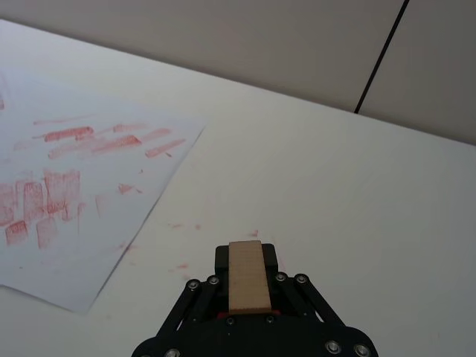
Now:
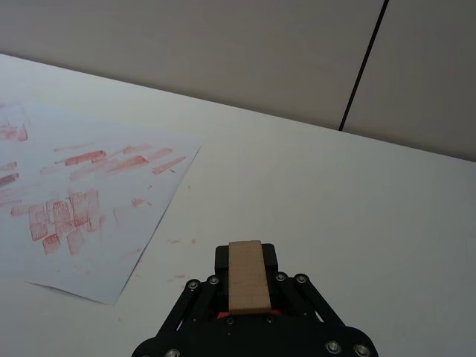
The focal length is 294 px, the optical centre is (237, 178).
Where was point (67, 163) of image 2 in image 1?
[46, 139]
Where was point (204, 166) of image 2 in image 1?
[204, 149]
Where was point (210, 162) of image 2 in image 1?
[211, 145]
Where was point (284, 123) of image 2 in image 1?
[297, 104]
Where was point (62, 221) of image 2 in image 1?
[34, 206]
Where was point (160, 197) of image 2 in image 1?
[152, 183]
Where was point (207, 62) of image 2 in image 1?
[213, 32]
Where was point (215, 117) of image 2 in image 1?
[219, 94]
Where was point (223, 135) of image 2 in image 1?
[228, 115]
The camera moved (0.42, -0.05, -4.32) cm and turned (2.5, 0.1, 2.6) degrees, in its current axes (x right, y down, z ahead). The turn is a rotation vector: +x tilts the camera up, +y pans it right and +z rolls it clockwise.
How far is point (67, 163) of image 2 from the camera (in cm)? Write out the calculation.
In image 1: (46, 139)
Lens distortion: small
Corrected for the turn = (46, 139) rotated by (-2.5, -0.1, -2.6) degrees = (45, 161)
Parallax in x = 45 − 67 = -22 px
Pixels from centre = 45 − 237 = -192 px
Depth = (focal length × move right − pixels from centre × move ahead) ÷ parallax = (294 × 0.42 − (-192) × (-4.32)) ÷ (-22) = (123.48 − 829.44) ÷ (-22) = -705.96 ÷ (-22) = 32.1 cm
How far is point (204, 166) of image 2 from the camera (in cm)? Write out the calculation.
In image 1: (204, 149)
Lens distortion: small
Corrected for the turn = (204, 149) rotated by (-2.5, -0.1, -2.6) degrees = (203, 163)
Parallax in y = 163 − 166 = -3 px, too small to triangulate
Depth ≈ 33.1 cm
